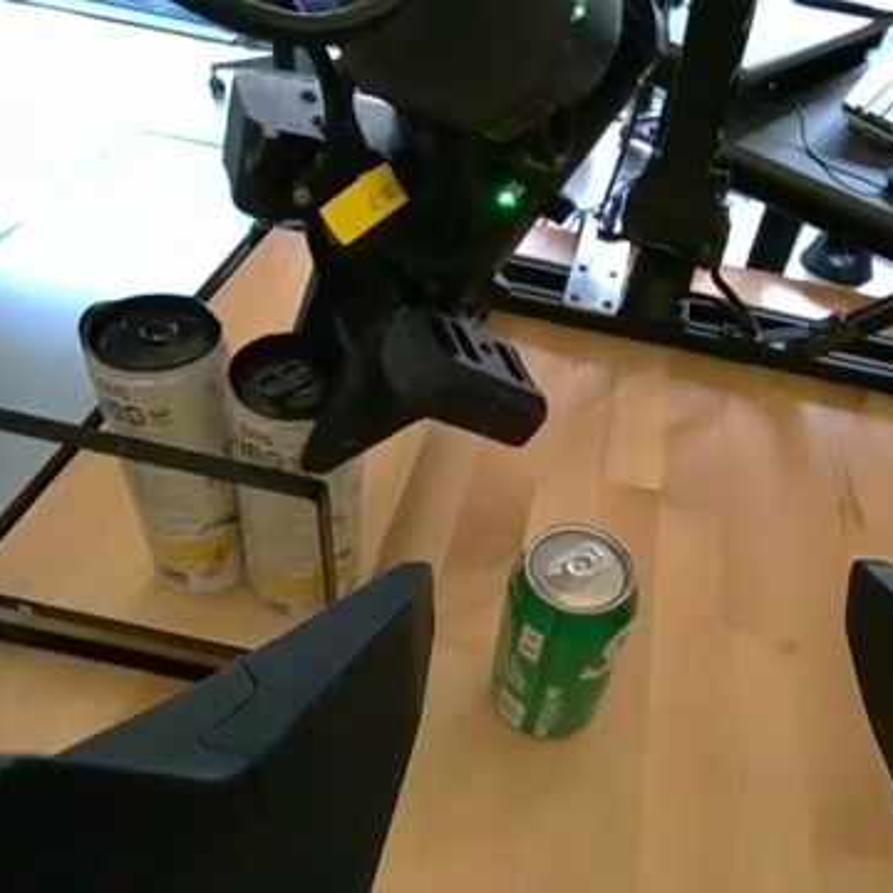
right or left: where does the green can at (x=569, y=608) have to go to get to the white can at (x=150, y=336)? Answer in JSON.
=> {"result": "left"}
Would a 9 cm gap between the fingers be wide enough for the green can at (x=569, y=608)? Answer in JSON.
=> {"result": true}
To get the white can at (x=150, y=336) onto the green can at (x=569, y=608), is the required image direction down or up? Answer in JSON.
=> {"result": "down"}
